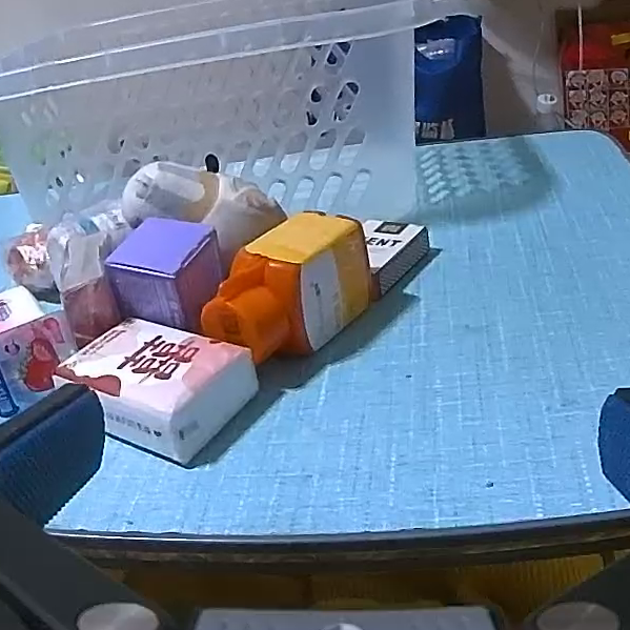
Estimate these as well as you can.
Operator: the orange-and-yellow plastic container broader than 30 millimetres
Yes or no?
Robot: yes
